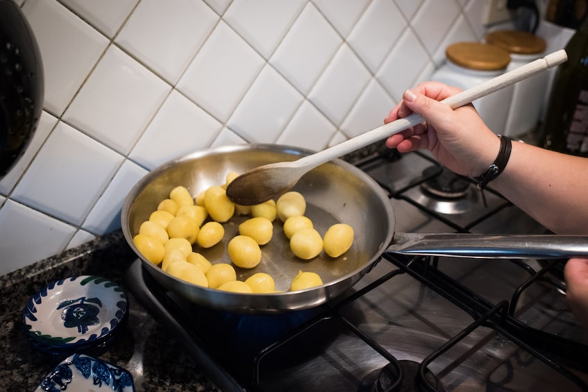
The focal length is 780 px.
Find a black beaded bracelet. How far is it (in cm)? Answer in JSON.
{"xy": [495, 166], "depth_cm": 82.0}
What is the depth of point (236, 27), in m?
0.878
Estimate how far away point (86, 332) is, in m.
0.761
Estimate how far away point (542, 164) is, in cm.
81.5
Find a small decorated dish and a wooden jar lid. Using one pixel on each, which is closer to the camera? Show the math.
Small decorated dish: at (75, 314), depth ≈ 78.1 cm
Wooden jar lid: at (477, 56), depth ≈ 104.0 cm
Comparison: 78.1 < 104.0
Closer: small decorated dish
